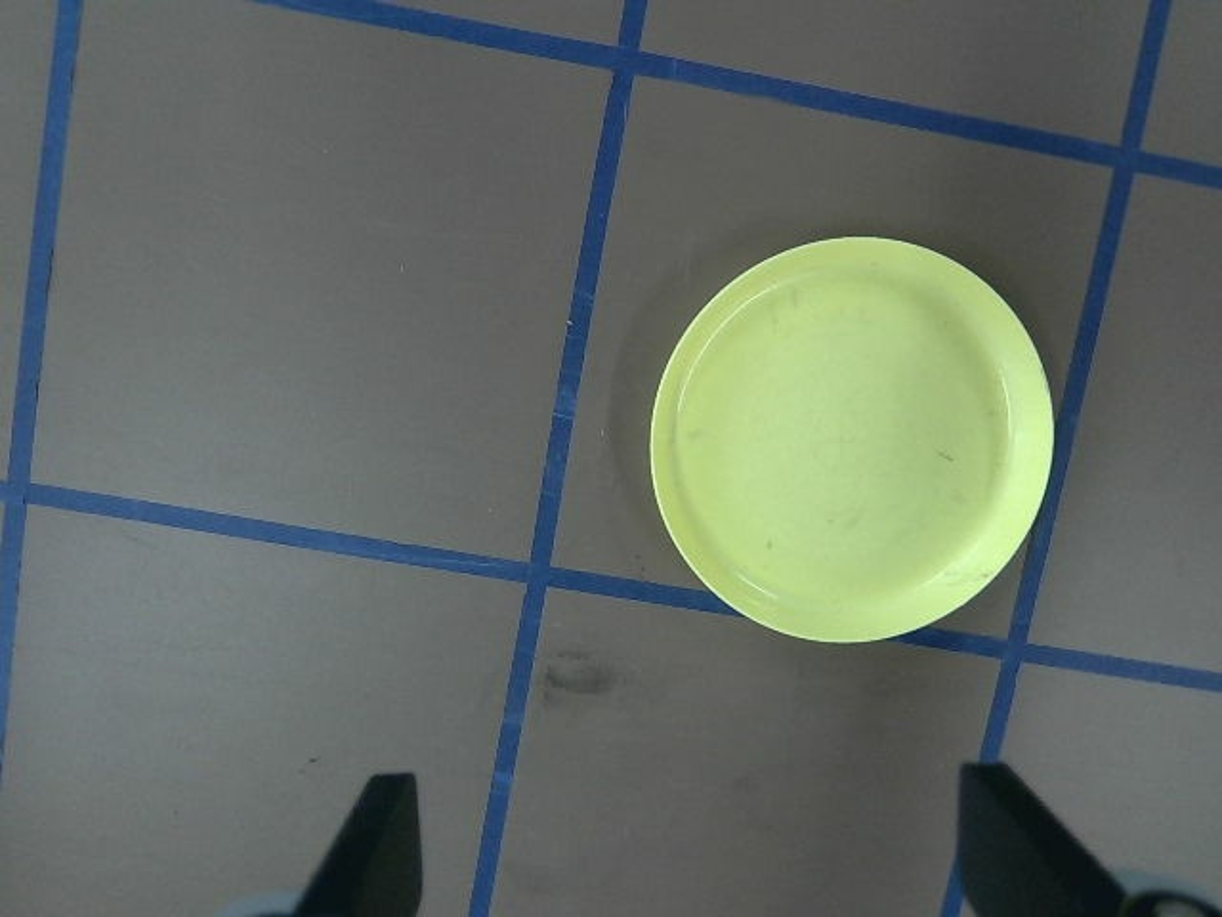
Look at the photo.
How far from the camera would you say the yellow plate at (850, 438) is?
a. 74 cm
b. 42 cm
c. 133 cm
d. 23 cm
b.
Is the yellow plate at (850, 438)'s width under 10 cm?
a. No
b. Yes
a.
